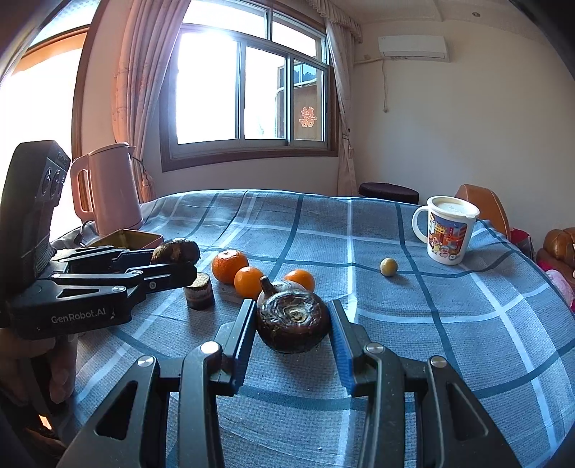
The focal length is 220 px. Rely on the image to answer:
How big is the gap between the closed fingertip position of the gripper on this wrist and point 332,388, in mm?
77

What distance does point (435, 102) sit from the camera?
60.67 inches

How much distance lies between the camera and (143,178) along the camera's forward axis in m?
0.918

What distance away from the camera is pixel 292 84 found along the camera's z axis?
5.168 ft

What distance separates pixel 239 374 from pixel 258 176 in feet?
5.501

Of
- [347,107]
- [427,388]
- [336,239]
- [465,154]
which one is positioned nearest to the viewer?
[427,388]

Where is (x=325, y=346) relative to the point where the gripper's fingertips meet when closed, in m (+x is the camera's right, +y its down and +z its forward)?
(0.031, 0.051, 0.052)

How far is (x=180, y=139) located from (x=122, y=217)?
39.76 inches

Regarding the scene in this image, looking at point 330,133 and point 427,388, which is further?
point 330,133

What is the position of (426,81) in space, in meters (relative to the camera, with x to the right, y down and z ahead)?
(1.442, -1.762, 1.486)

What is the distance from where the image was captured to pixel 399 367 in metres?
0.063

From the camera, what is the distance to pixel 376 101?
196.6cm

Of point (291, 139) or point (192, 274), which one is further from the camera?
point (291, 139)

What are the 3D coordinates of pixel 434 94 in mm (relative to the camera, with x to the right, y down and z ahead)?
(1507, -1597, 1502)

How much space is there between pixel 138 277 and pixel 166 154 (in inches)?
49.93

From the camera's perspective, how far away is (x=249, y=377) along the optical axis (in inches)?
5.99

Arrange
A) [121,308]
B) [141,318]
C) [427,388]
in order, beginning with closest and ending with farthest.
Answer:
[427,388] < [121,308] < [141,318]

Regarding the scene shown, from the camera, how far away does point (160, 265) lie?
0.133 metres

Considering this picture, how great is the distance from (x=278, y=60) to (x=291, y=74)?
7.23 inches

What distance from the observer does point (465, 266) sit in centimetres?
28.6

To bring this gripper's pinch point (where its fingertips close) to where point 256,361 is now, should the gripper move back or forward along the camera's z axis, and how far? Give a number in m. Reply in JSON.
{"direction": "forward", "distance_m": 0.038}

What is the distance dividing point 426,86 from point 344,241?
7.998ft

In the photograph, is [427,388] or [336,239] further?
[336,239]

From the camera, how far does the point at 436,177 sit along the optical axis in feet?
6.120

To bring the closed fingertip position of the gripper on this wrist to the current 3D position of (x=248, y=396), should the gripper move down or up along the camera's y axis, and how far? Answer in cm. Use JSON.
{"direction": "down", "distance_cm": 7.4}

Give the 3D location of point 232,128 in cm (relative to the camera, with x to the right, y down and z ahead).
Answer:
(-42.6, -88.2, 142.0)

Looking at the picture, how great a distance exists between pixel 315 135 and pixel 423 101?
1.291 metres
